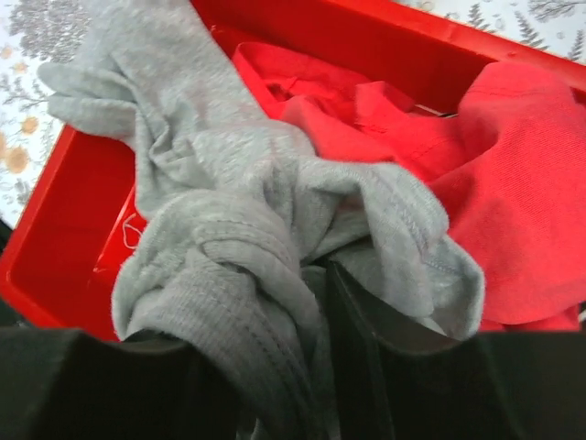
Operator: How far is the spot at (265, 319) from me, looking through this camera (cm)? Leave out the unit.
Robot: 8.9
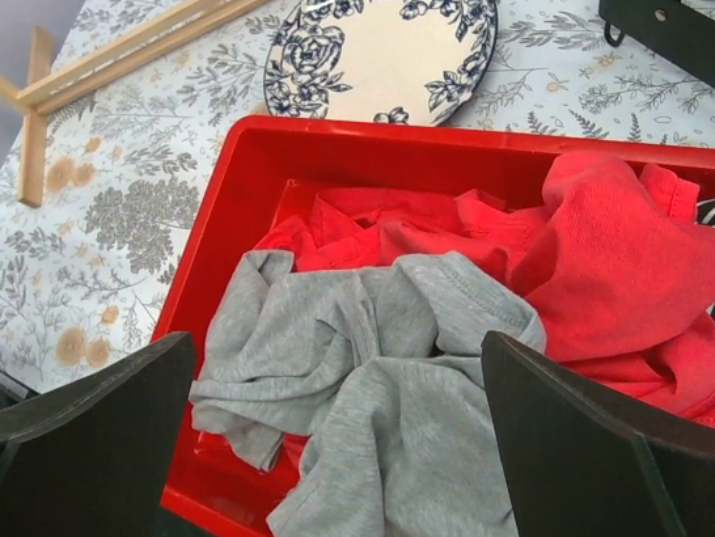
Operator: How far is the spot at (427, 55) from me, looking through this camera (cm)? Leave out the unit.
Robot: 45.4
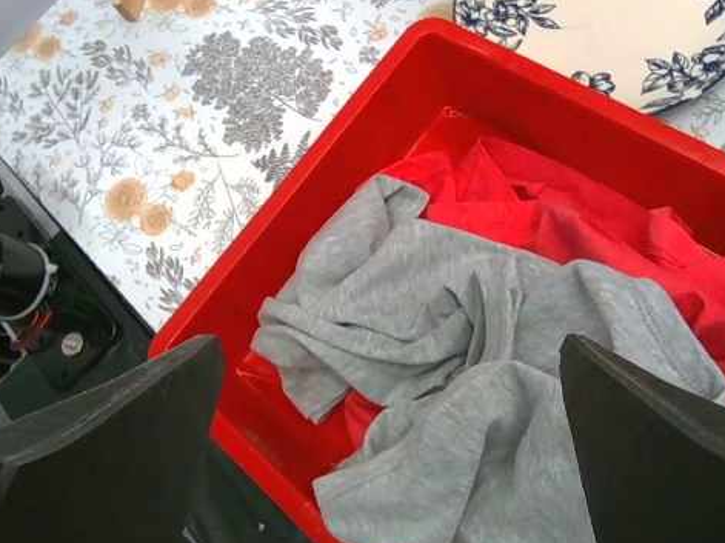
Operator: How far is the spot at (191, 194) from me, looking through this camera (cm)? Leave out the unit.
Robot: 50.8
